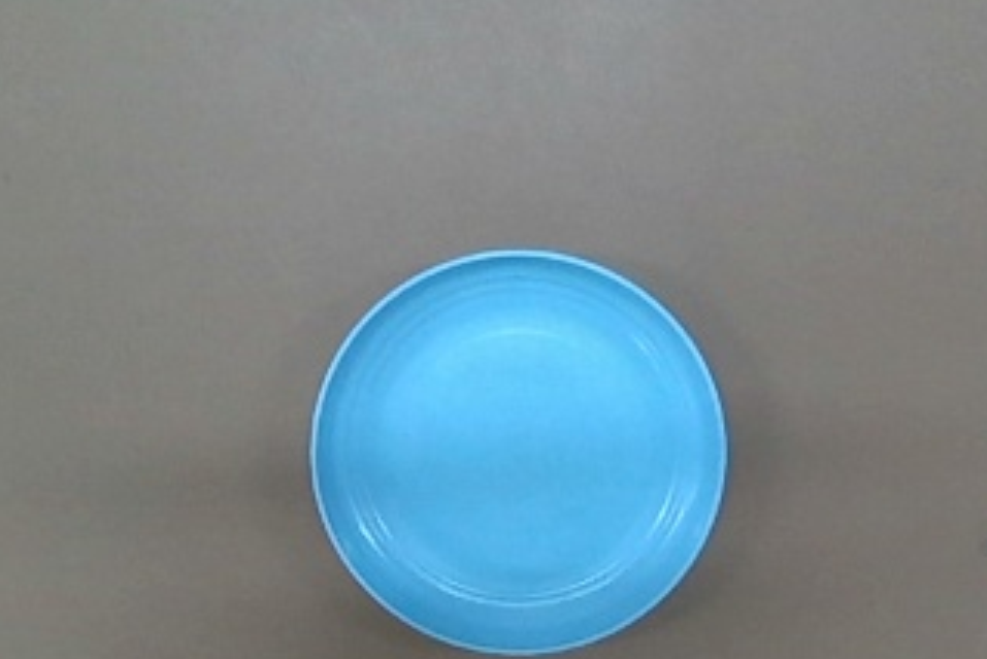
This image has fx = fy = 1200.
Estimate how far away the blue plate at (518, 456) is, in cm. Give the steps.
Real size: about 19.7 cm
Opposite edges: (314, 453), (725, 453)
Size in the image = 725 - 314 = 411 px
Depth = focal length * real size / size in the image = 1200 * 19.7 / 411 = 57.5 cm
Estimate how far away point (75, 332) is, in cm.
57.8
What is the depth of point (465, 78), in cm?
56.2
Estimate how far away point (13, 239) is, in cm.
56.9
